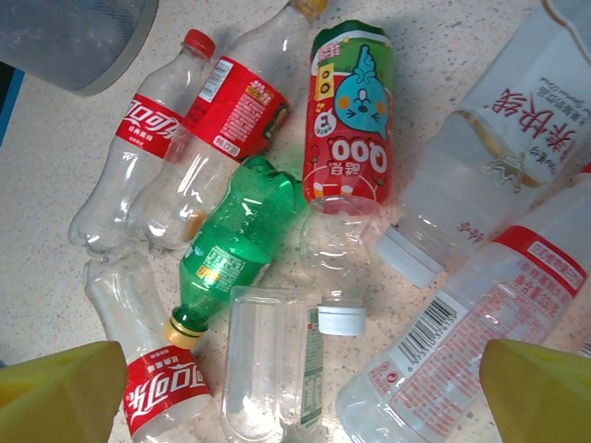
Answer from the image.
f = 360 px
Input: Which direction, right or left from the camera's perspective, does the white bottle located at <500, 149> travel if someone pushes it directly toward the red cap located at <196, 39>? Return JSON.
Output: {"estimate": "left"}
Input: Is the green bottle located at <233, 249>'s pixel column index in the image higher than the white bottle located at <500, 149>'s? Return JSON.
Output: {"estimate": "no"}
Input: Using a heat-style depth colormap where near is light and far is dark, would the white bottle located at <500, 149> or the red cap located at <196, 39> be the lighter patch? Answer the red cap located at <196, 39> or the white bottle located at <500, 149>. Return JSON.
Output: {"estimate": "the white bottle"}
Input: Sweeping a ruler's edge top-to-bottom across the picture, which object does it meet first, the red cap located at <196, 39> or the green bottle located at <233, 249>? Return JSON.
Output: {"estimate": "the red cap"}
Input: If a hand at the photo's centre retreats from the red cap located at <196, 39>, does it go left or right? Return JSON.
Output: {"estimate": "right"}
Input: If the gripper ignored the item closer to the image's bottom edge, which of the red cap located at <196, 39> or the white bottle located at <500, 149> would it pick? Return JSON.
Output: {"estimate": "the red cap"}
